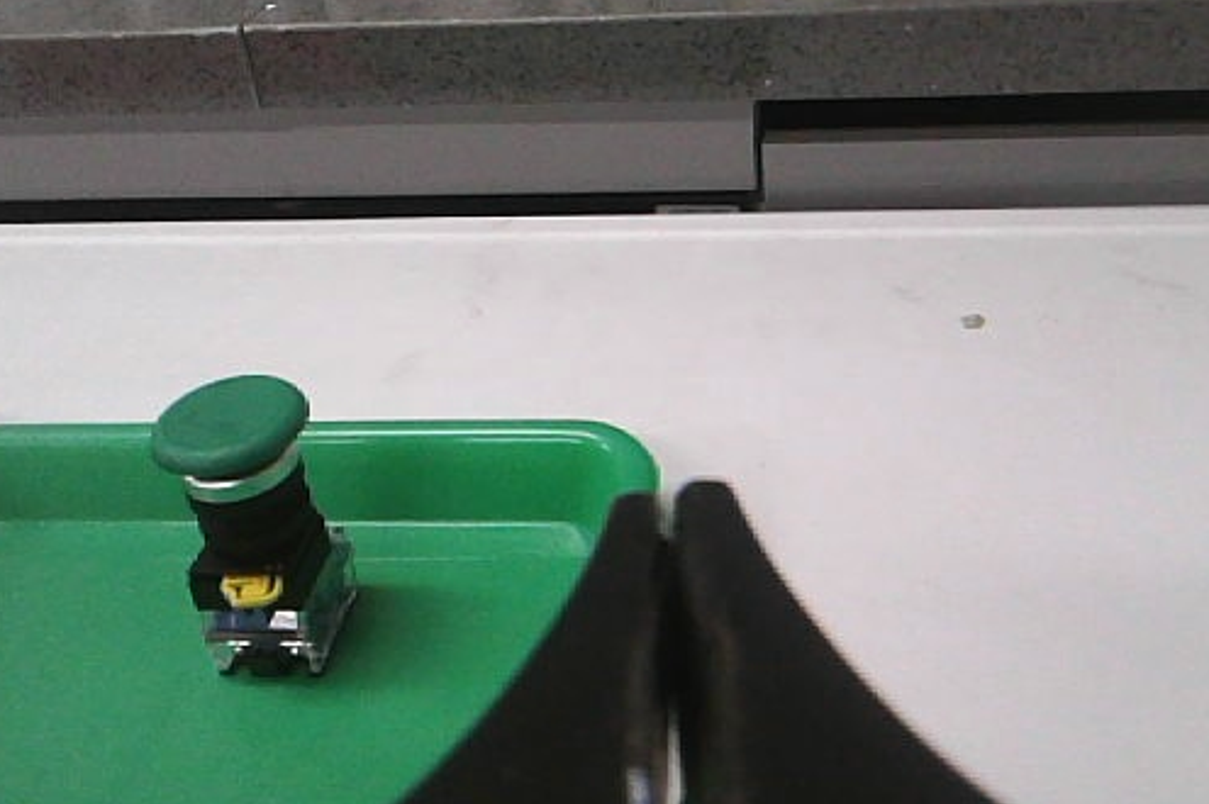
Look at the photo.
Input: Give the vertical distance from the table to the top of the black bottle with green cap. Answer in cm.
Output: 8 cm
